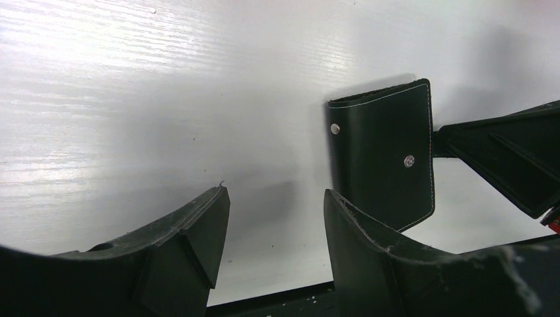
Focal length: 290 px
Let me know the depth of the surface at (423, 74). (in m) A rough figure will do. Digits only.

0.21

Depth comparison between the surface at (308, 12) and the surface at (399, 142): which is farther?

surface at (399, 142)

Work out which of the surface at (360, 89) and the surface at (461, 185) is closer to the camera.

surface at (360, 89)

Can you tell me which is farther away, the surface at (240, 198) or the surface at (67, 259)?

surface at (240, 198)

